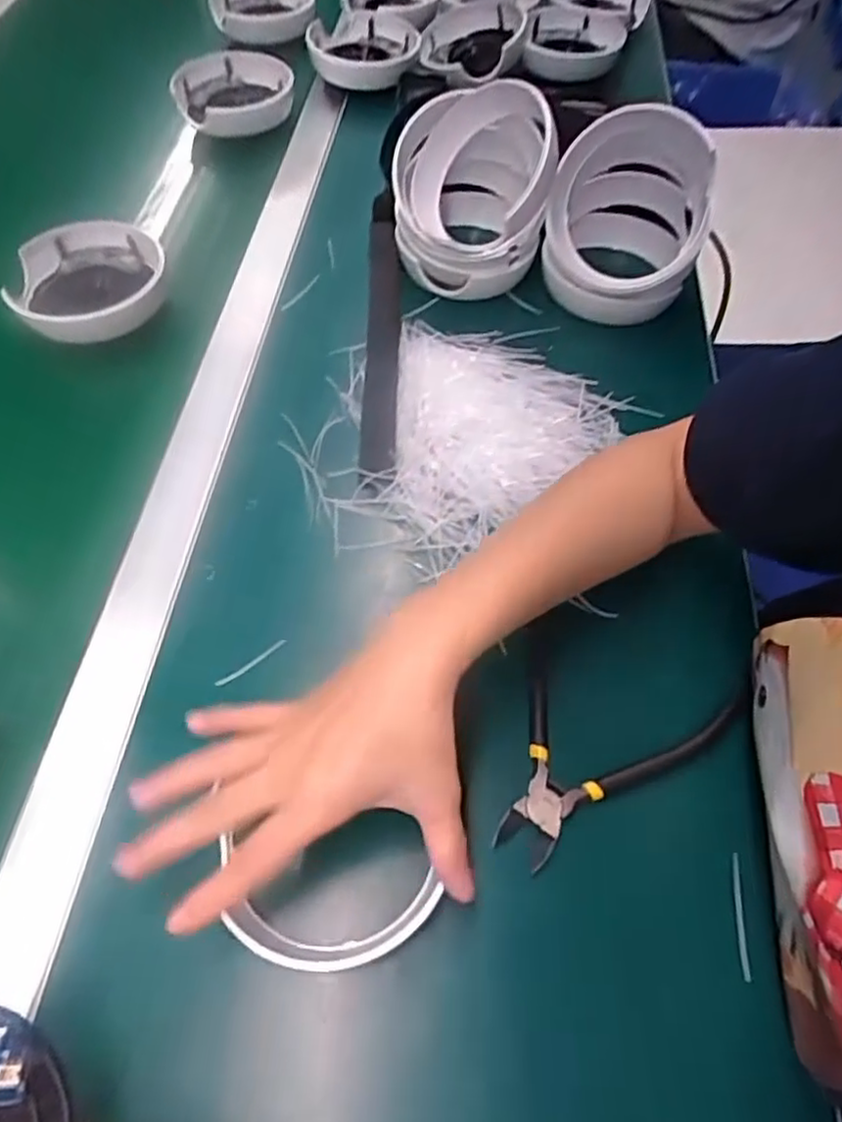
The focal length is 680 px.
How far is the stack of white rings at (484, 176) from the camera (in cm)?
53.8
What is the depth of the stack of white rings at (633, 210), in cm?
53.2
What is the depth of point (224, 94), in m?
0.68
